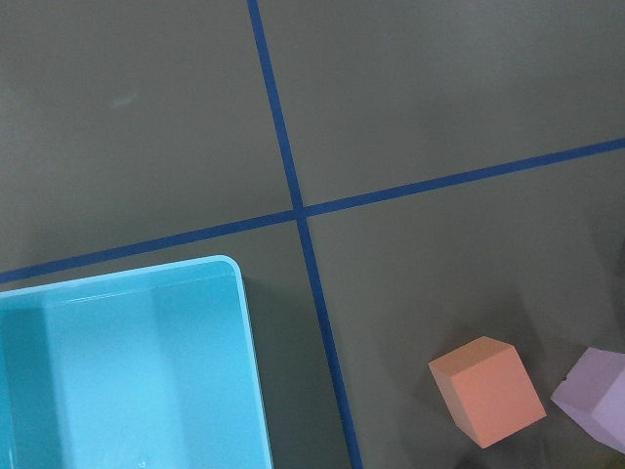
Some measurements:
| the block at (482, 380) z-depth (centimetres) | 37 |
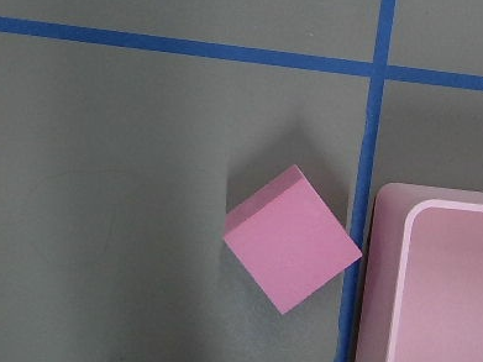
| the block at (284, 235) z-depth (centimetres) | 34 |
